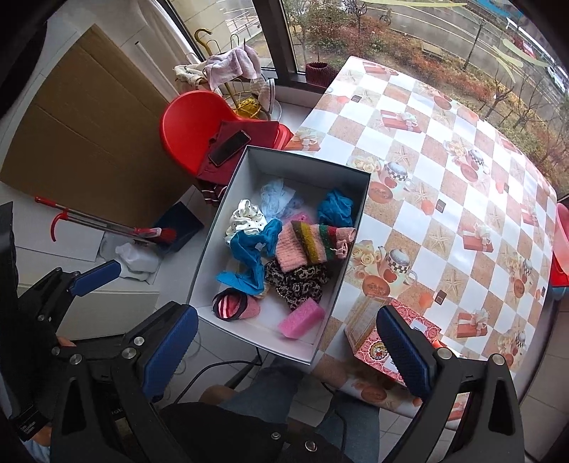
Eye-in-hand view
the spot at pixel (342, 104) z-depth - 0.423 m.
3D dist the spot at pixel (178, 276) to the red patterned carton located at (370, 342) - 1.053 m.
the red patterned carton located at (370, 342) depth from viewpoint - 0.207 m.
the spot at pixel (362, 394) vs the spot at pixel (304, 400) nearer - The spot at pixel (362, 394).
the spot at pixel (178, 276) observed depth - 1.032 m.
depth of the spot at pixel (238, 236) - 0.278 m.
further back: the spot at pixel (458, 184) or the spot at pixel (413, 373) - The spot at pixel (458, 184).
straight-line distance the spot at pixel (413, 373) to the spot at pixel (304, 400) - 0.987 m.
